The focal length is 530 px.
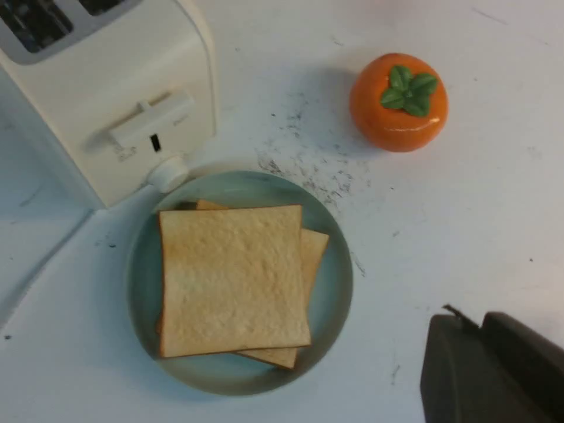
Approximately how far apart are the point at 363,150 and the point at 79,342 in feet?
0.934

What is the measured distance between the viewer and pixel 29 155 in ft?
1.411

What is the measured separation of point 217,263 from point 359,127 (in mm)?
168

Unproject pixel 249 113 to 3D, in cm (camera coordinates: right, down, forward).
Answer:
(-2.8, -8.7, 47.1)

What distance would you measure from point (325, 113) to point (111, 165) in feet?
0.708

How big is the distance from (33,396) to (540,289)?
42.1 centimetres

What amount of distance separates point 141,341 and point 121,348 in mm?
22

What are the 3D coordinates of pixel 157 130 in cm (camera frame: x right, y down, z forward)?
(-7.4, -4.8, 31.2)

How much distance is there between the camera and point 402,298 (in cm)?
44.9

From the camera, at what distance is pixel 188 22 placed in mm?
305

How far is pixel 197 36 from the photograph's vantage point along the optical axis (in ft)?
1.008

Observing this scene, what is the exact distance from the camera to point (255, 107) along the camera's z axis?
1.550ft

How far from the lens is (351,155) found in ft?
1.559

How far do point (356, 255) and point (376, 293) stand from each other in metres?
0.036

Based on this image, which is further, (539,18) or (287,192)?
(539,18)

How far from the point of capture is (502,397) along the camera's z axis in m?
0.087

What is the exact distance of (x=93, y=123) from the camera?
29.5cm

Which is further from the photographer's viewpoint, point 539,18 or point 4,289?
point 539,18

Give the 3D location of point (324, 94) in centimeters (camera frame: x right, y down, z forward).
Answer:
(3.9, -10.6, 48.7)

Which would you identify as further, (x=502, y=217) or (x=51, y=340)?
(x=502, y=217)

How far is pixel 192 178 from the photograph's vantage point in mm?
450
